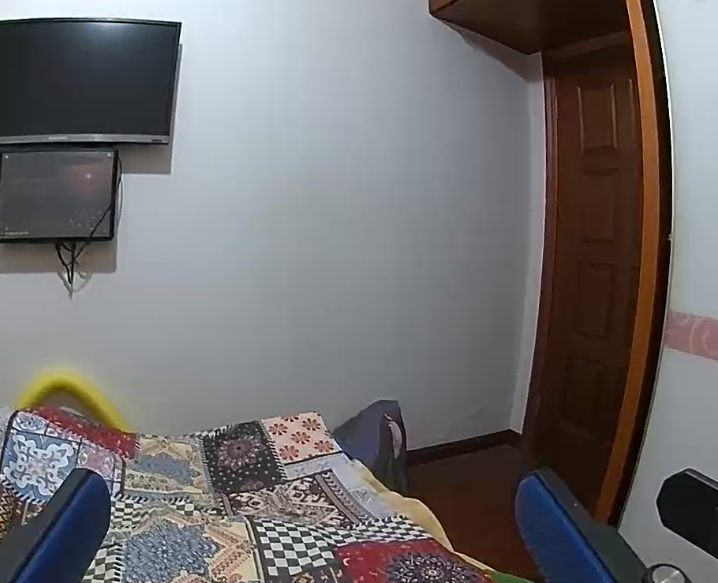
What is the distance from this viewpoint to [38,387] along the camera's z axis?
1.284 metres

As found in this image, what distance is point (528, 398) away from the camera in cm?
231.0

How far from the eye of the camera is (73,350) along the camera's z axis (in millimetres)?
1366

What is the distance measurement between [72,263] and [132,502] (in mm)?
985

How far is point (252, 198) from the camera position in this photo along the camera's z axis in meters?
1.630

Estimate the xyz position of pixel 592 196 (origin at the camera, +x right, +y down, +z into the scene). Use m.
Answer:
(1.049, -0.442, 1.977)

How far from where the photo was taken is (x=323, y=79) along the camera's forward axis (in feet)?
5.621

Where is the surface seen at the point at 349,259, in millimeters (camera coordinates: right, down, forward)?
(-36, -123, 1834)

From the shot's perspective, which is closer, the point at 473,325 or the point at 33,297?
the point at 33,297

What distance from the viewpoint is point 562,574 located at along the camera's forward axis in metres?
0.084

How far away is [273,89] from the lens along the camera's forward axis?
1626mm

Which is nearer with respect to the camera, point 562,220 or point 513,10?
point 513,10

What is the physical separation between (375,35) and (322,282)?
3.418 ft

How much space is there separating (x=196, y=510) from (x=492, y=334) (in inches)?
71.82

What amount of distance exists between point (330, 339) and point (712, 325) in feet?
4.321

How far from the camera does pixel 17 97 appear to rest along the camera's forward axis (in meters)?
1.139

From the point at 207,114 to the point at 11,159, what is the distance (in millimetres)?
668

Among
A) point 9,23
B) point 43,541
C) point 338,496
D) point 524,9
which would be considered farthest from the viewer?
point 524,9

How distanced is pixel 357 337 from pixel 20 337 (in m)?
1.233

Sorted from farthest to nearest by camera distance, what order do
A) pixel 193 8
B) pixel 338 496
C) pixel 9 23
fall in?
pixel 193 8, pixel 9 23, pixel 338 496

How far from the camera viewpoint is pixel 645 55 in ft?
3.483

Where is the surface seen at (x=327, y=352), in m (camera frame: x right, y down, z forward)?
(-0.117, 0.229, 1.826)
